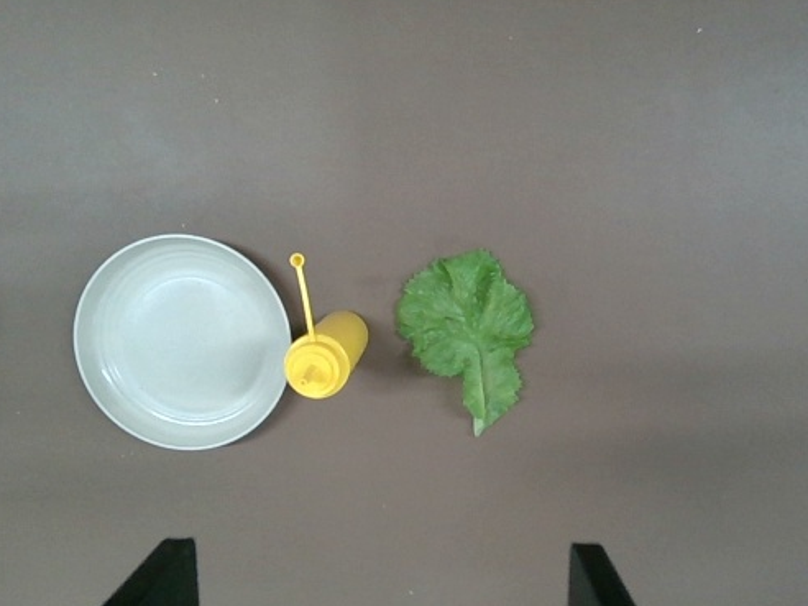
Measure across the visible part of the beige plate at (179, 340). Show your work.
Actual span ~ 19.7 cm
Opposite edges: (182, 235), (182, 449)
Span in pixels = 449 - 235 = 214 px
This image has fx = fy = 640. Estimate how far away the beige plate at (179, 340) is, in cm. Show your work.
Distance = focal length * actual span / span in pixels = 640 * 19.7 / 214 = 58.9 cm
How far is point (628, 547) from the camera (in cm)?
62.5
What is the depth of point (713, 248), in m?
0.580
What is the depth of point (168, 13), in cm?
54.9
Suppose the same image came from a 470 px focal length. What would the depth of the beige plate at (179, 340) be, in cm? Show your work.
Distance = focal length * actual span / span in pixels = 470 * 19.7 / 214 = 43.3 cm
